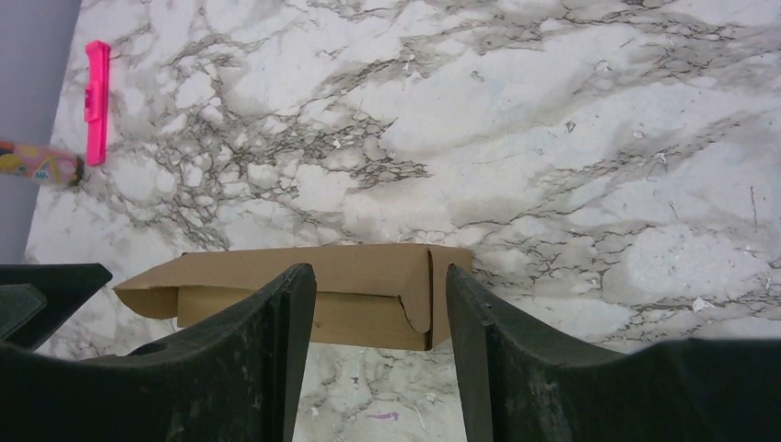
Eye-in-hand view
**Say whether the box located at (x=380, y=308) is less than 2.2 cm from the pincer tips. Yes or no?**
no

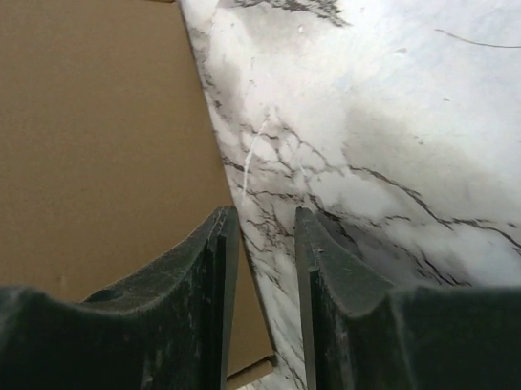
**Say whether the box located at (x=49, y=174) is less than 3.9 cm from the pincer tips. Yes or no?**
no

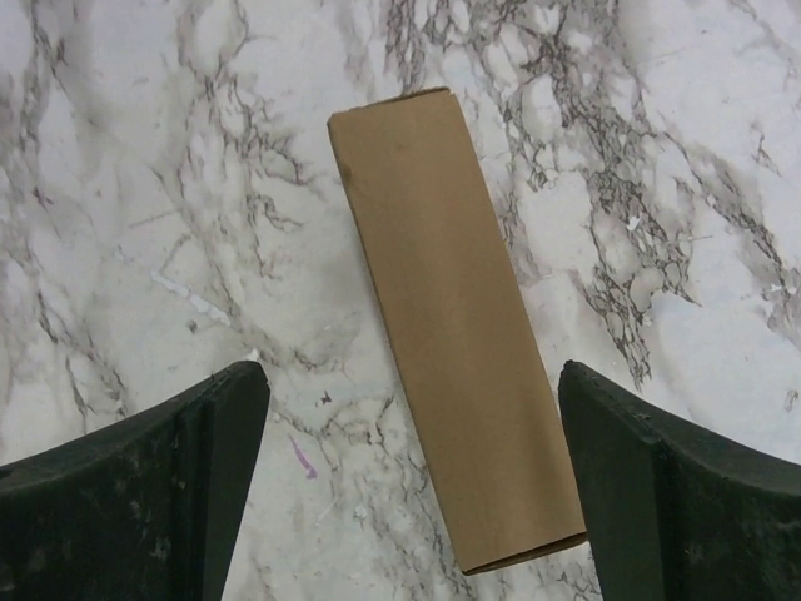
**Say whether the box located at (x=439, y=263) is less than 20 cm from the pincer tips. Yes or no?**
yes

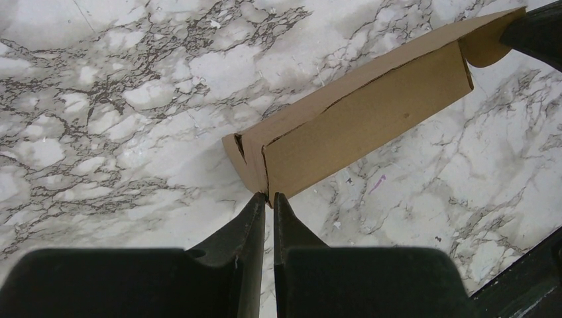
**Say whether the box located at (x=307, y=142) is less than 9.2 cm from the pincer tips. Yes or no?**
yes

